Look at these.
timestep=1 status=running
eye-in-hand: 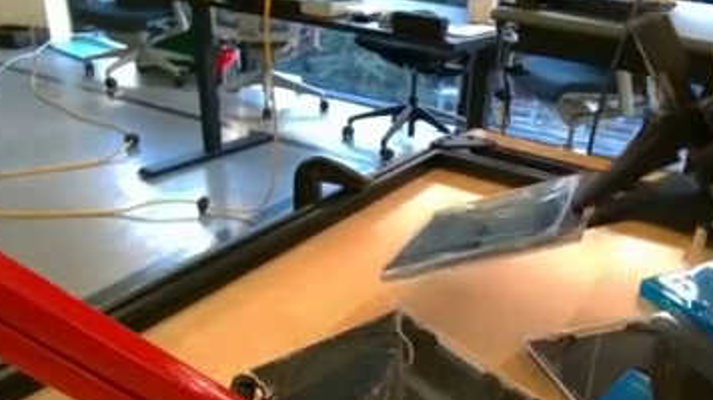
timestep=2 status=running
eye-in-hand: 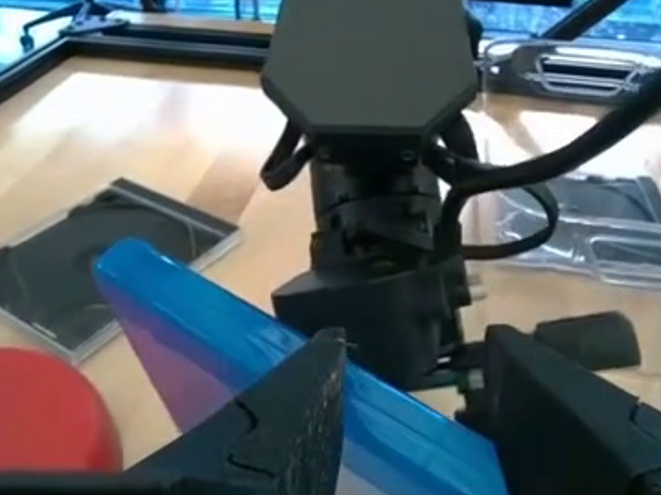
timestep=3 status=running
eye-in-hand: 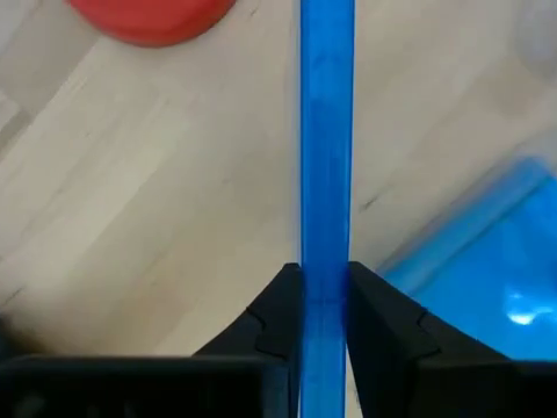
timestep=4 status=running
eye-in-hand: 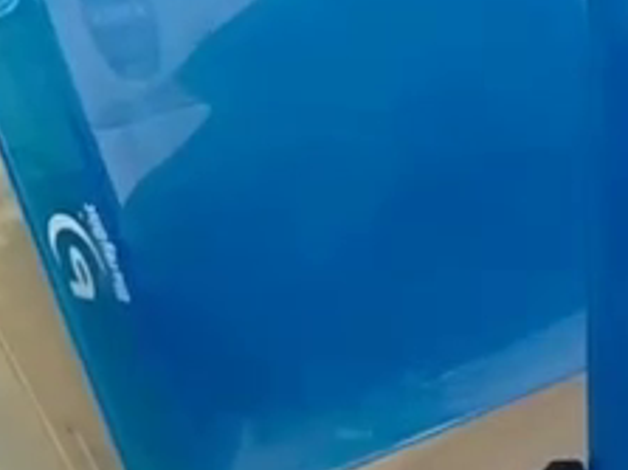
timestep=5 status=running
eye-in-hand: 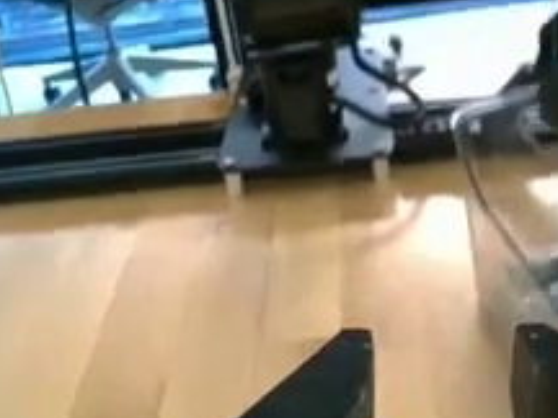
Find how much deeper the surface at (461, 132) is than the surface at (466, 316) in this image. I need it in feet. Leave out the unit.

0.5

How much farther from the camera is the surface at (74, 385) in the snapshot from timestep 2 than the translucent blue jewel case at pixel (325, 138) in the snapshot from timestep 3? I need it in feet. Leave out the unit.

0.6

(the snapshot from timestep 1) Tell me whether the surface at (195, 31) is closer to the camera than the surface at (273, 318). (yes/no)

No.

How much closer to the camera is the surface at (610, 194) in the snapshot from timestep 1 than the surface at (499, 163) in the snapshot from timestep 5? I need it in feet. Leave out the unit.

0.7

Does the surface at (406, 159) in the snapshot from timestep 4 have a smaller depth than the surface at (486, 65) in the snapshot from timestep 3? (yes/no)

Yes.

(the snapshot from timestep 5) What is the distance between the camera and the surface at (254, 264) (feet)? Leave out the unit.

1.8

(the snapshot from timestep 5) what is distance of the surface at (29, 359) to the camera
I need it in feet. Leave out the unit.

1.6

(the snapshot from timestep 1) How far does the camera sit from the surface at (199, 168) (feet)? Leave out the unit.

10.5

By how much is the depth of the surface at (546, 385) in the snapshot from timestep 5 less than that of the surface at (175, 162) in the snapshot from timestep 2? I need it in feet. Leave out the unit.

1.4

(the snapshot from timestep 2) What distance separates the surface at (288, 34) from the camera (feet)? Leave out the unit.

0.6

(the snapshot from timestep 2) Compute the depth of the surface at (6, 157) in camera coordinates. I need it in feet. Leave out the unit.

1.7

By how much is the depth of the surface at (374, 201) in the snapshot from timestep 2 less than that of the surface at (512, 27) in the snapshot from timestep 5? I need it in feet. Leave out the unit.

2.0

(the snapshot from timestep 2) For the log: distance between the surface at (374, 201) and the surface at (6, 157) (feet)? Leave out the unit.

1.4

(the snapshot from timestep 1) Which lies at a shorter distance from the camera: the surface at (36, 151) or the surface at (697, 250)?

surface at (697, 250)

